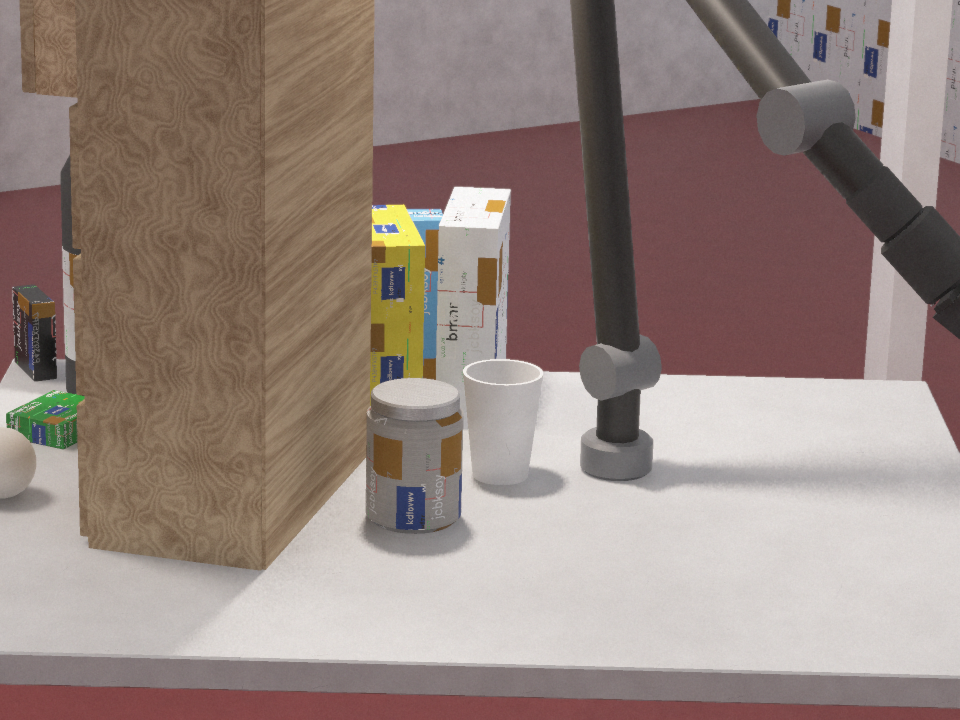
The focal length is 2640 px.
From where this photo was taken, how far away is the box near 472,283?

8.6 feet, roughly.

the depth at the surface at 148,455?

Its depth is about 7.6 feet.

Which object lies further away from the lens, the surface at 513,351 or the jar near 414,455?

Looks like the surface at 513,351.

